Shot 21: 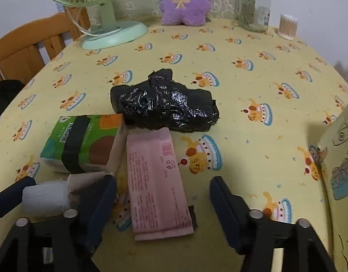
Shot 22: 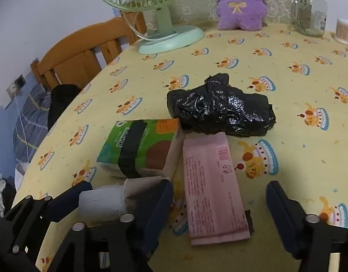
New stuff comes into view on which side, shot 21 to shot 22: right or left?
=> left
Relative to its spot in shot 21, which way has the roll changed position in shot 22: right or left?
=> right
